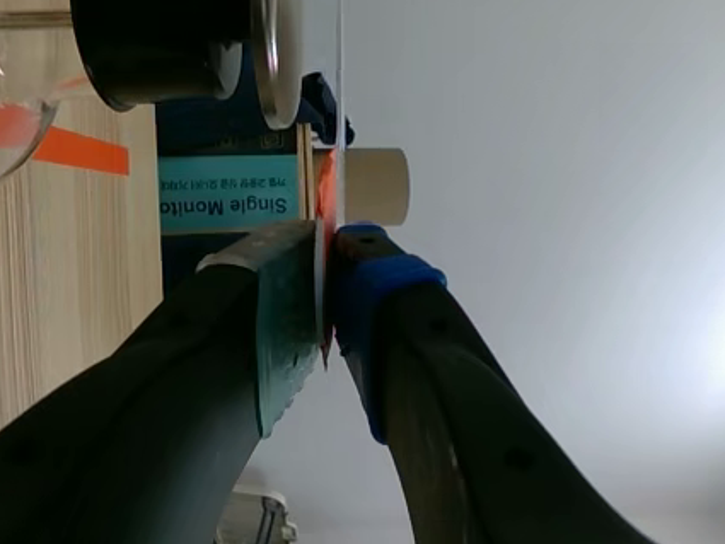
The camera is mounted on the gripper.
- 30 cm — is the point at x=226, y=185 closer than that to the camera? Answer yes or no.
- No.
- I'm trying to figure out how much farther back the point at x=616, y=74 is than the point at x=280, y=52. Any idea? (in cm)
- 89 cm.
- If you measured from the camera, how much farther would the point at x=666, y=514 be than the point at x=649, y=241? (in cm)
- 103 cm.
